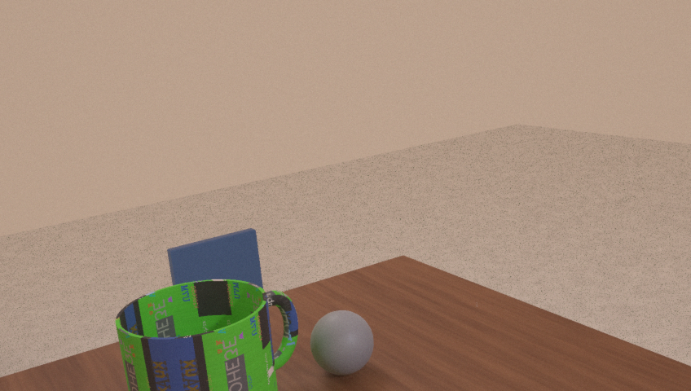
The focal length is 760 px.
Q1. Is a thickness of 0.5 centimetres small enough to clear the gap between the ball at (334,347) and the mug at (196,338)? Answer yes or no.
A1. yes

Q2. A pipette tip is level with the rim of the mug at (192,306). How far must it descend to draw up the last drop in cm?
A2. 7.1 centimetres

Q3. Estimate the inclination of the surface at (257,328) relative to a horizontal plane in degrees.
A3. 89°

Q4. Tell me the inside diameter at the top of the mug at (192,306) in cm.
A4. 8.5 centimetres

